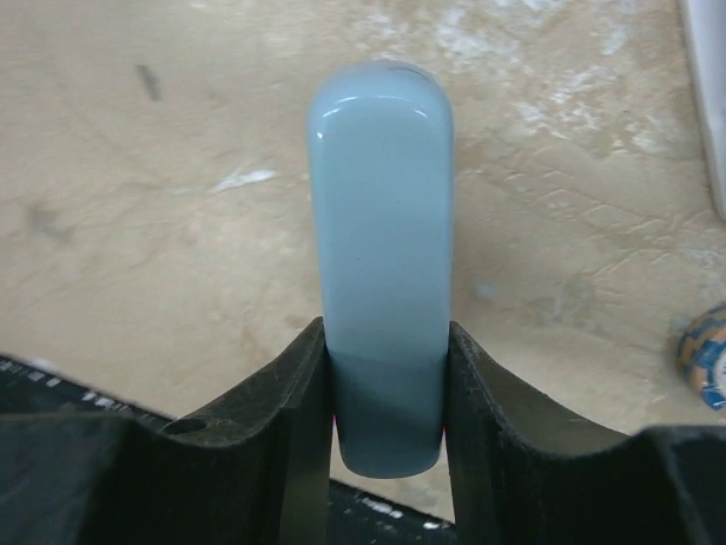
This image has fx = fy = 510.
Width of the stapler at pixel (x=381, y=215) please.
approximately 2.7 centimeters
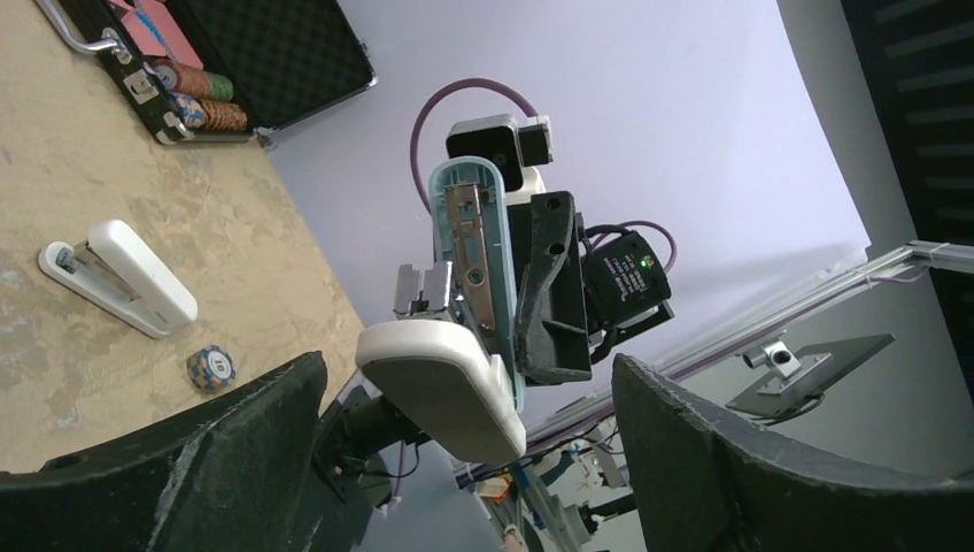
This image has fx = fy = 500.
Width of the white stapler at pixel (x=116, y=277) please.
approximately 6.1 centimeters
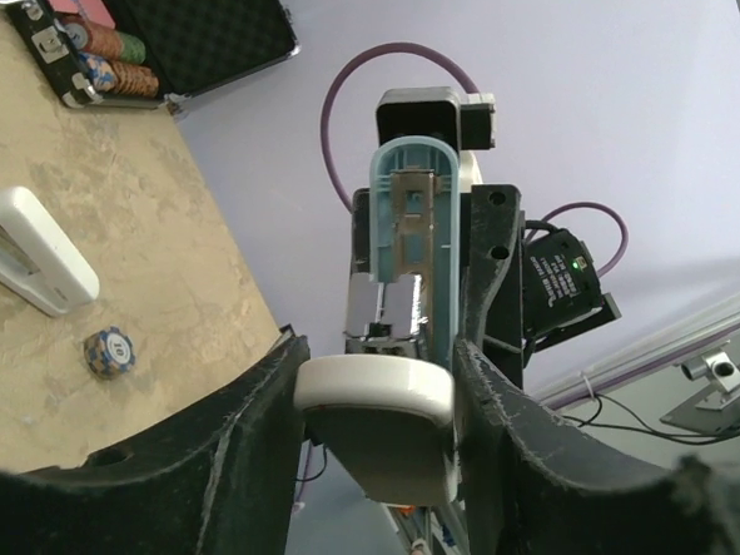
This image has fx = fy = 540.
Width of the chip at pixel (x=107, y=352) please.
approximately 3.8 centimeters
